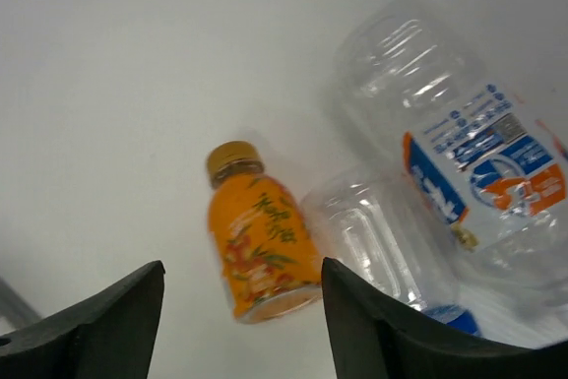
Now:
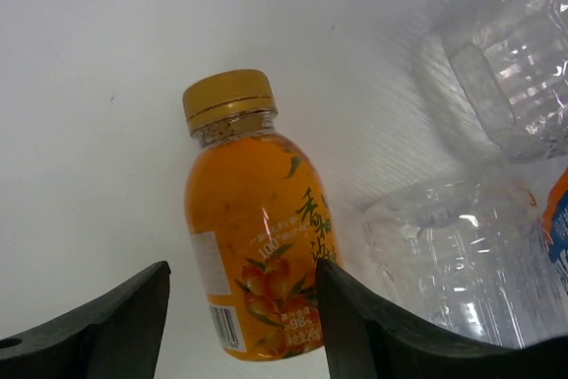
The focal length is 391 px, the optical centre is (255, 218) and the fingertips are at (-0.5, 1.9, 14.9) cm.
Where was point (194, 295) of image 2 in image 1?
[210, 277]
